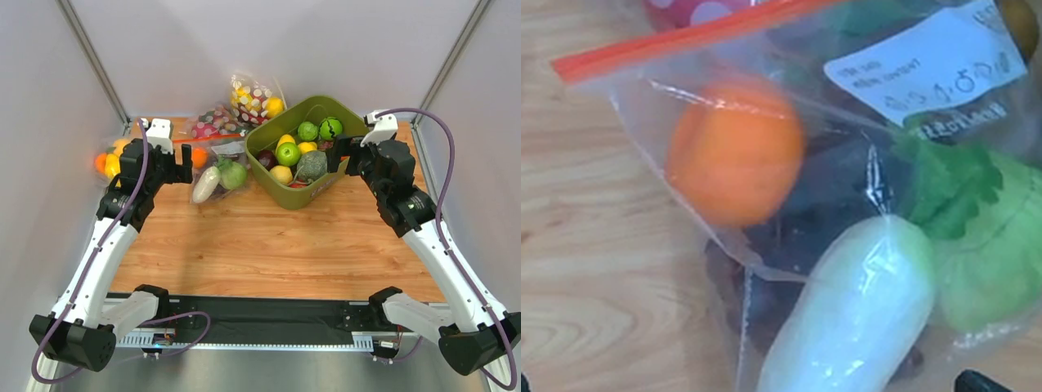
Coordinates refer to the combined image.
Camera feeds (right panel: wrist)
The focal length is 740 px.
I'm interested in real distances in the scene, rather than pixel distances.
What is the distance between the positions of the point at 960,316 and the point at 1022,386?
0.091 meters

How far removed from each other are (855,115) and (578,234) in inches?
7.83

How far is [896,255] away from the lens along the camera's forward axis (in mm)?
312

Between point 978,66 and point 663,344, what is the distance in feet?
0.746

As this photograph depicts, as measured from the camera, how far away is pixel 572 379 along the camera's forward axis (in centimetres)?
41.0

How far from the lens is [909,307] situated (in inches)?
12.30

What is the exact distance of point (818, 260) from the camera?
0.328 metres

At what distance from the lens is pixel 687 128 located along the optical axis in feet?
1.102

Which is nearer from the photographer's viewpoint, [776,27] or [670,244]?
[776,27]

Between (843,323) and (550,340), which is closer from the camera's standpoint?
(843,323)

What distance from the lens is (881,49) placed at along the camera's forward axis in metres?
0.384

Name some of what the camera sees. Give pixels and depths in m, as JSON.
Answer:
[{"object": "red zip strip", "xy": [751, 15], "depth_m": 0.370}]

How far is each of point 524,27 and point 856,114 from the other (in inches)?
11.11

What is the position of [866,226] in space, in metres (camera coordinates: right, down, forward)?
(0.036, 0.014, 0.322)

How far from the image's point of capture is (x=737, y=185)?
339 millimetres

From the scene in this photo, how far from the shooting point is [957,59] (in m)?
0.384

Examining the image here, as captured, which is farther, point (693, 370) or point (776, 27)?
point (693, 370)

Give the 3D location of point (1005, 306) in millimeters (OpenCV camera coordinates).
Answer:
(107, 53, 355)
